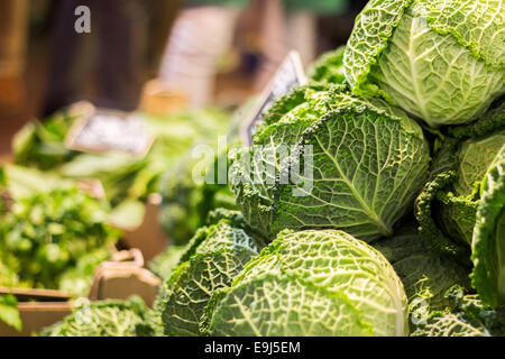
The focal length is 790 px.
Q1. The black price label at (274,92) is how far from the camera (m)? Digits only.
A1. 1.01

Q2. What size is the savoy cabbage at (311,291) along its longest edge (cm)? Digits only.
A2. 18

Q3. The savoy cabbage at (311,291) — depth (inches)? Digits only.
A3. 29

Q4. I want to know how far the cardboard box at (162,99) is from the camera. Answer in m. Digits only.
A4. 2.11

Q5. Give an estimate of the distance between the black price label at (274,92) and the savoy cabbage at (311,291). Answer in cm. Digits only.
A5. 36

